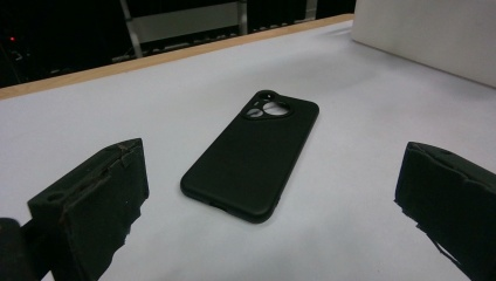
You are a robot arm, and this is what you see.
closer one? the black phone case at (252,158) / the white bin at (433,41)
The black phone case.
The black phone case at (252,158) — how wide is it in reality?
~7.7 cm.
